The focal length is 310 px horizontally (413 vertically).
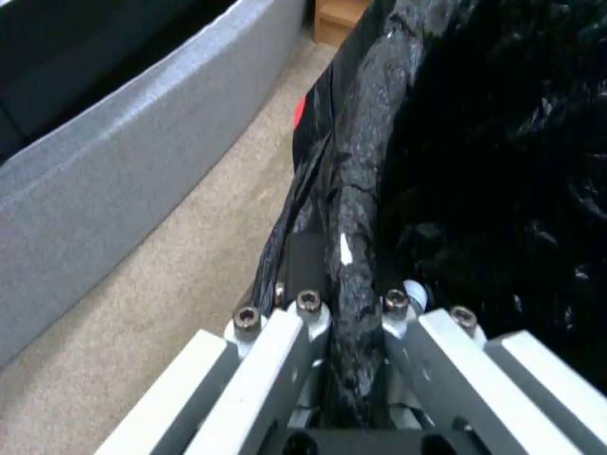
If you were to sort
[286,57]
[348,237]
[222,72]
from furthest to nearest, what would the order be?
[286,57], [222,72], [348,237]

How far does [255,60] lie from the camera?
1.995 ft

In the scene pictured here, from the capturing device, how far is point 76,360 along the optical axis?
424 millimetres

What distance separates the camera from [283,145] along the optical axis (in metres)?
0.654

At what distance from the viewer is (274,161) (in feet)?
2.067

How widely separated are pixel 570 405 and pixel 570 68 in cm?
14.6

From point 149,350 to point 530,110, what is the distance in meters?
0.470

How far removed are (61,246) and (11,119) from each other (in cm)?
12.8

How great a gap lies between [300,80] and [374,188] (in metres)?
0.713

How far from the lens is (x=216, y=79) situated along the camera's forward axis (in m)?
0.526

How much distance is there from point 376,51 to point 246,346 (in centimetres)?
9.3

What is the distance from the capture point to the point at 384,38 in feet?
0.392

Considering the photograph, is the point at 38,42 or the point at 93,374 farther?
the point at 93,374

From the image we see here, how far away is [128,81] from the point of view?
43.1cm

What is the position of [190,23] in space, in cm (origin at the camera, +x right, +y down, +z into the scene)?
(-18.1, -24.4, 48.8)

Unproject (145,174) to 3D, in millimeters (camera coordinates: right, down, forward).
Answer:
(-241, -60, 469)

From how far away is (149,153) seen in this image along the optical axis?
1.511ft

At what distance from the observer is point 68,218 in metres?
0.397

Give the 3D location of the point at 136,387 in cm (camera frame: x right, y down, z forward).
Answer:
(-22.4, 16.1, 41.1)

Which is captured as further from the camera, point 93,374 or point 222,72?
point 222,72

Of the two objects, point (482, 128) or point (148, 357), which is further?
point (148, 357)

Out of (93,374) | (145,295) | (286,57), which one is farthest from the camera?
(286,57)

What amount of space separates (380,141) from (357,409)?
0.219ft
